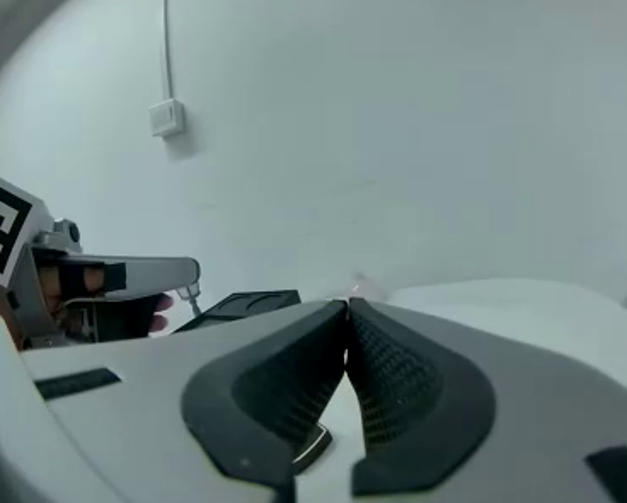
The table seen at (x=540, y=314) appears at a camera distance of 32.6 cm.
In camera coordinates, pixel (x=135, y=96) has a depth of 65.4 cm.
The range from the camera to pixel (x=196, y=200) is 69.9 cm.
The real-world distance between the table seen at (x=540, y=314) and pixel (x=568, y=176) is approximately 52.4 cm.
Relative to the camera, pixel (x=341, y=115) sits at a depth of 57.5 cm.
Pixel (x=573, y=14) is at a depth of 33.9 cm.
